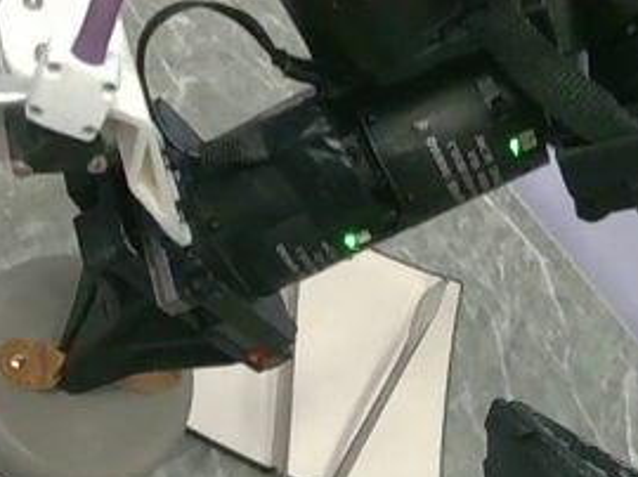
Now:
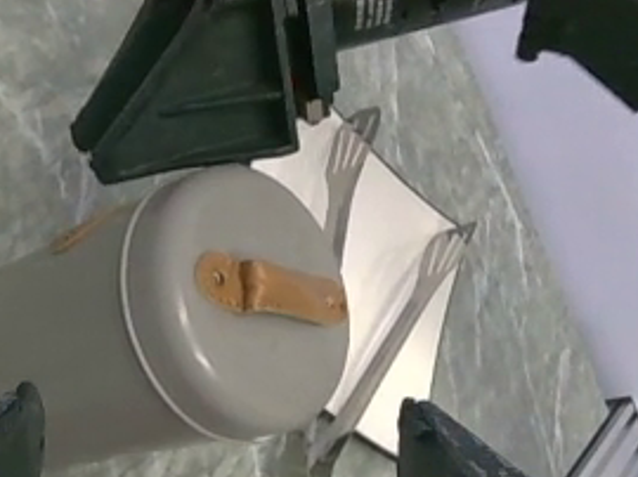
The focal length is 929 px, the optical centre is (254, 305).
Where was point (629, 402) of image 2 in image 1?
out of view
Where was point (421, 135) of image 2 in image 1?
hidden
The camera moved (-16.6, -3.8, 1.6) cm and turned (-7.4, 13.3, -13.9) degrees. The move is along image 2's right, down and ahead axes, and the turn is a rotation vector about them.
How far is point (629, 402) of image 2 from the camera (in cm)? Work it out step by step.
Match in image 1: out of view, so can't triangulate
Depth ≈ 95.2 cm
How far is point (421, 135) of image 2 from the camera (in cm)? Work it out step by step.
Match in image 1: hidden, so can't triangulate
Depth ≈ 77.5 cm
